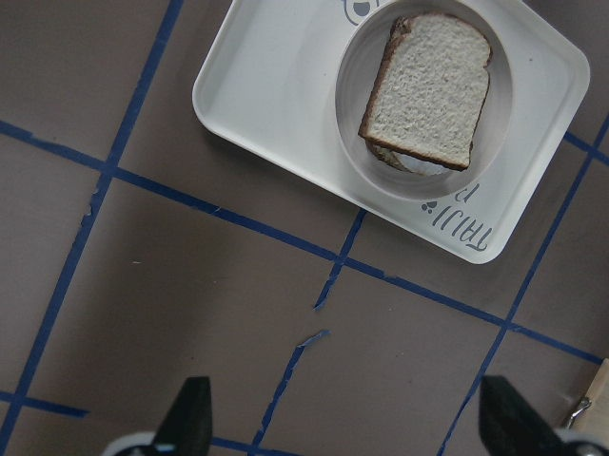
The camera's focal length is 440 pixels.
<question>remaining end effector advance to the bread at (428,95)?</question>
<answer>10.6 inches.</answer>
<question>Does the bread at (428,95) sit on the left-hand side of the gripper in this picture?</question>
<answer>No.</answer>
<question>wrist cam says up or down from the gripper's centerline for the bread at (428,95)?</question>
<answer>Up.</answer>
